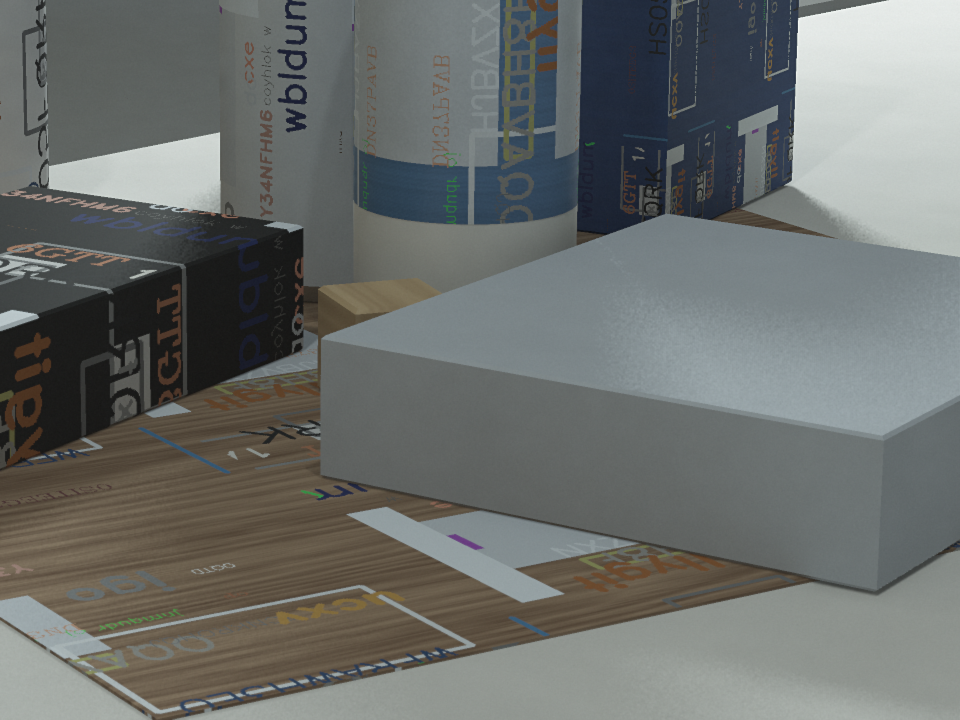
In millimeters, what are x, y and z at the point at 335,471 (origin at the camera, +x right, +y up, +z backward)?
(-34, -26, -783)

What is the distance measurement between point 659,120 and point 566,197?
0.144 meters

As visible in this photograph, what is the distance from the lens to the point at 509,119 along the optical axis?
0.862 m

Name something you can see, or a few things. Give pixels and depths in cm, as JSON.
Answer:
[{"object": "box", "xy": [677, 397], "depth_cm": 72.9}]

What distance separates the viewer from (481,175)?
864 mm

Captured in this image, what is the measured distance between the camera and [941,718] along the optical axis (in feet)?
2.108

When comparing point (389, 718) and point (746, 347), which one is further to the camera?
point (746, 347)

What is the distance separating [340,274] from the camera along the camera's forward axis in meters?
0.941

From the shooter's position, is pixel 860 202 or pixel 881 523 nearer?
pixel 881 523

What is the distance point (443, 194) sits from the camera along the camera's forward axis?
866 millimetres

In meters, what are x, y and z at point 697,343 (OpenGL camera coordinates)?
(0.050, 0.004, -0.774)

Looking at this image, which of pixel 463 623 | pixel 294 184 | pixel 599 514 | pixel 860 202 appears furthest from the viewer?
pixel 860 202

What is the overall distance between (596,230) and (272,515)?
0.990ft

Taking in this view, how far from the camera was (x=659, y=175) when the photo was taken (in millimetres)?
1023

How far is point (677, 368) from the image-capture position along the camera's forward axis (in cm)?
75.3

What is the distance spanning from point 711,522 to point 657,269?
0.425ft

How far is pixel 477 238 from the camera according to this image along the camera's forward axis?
0.869 meters

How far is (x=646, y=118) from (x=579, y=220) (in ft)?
0.134
